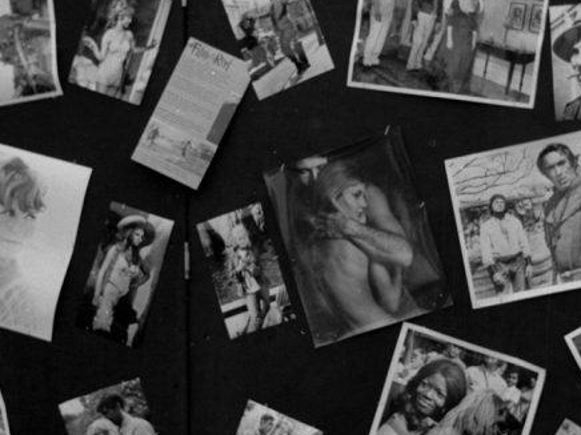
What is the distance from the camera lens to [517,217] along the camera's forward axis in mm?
1684

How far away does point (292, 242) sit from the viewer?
1.75 metres

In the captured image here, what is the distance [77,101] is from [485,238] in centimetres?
57

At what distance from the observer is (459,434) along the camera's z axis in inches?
66.6

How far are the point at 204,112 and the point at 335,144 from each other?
18 centimetres

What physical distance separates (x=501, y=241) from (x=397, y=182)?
149 mm

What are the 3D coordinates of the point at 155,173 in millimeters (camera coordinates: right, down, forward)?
(-178, -58, 1787)

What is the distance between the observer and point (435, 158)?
5.62 feet

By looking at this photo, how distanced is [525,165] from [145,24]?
0.53 metres

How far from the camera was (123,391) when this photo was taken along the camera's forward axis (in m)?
1.80

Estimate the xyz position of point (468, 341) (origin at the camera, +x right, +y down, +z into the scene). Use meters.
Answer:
(0.22, 0.15, 1.70)

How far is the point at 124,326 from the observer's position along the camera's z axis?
5.89 feet

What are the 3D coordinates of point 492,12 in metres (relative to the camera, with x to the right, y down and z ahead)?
(0.25, -0.25, 1.69)

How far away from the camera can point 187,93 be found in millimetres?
1775

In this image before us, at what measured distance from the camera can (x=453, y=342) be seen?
1.70 meters

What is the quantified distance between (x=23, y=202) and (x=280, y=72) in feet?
1.29

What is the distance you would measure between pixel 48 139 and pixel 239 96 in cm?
27

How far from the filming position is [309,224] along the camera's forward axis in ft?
5.71
